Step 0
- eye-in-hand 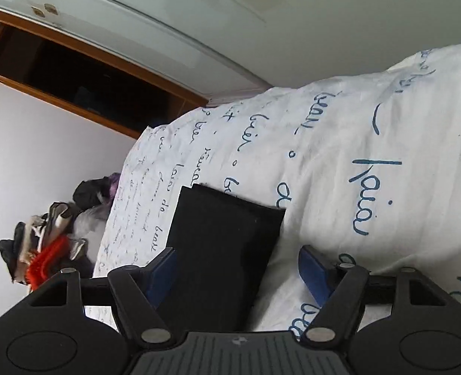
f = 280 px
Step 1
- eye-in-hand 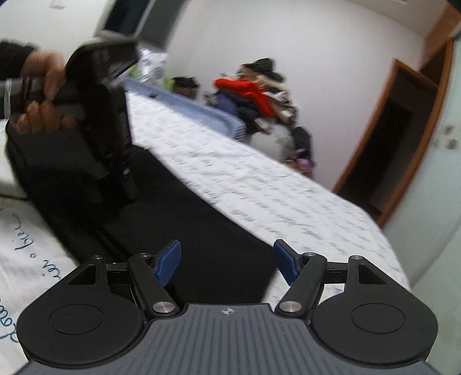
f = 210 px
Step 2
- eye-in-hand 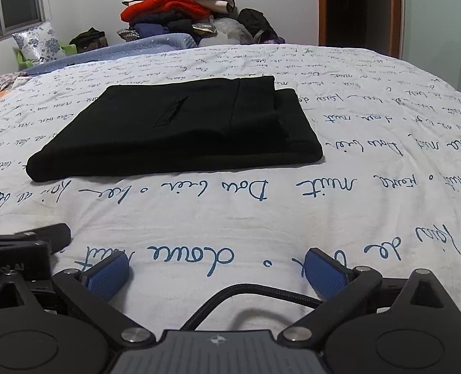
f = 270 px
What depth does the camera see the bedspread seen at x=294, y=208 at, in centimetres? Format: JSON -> {"result_cm": 17.9}
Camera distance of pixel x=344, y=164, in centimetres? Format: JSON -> {"result_cm": 21.8}
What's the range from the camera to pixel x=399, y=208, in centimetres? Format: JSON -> {"result_cm": 16.6}
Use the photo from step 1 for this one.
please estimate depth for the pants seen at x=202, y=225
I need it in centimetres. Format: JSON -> {"result_cm": 27.4}
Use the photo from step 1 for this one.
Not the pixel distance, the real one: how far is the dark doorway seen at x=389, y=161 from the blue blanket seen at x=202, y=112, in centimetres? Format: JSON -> {"result_cm": 324.9}
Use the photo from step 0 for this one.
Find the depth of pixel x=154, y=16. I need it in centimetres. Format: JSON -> {"result_cm": 63.5}
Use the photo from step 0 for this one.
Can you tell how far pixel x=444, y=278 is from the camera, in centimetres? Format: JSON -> {"result_cm": 7.7}
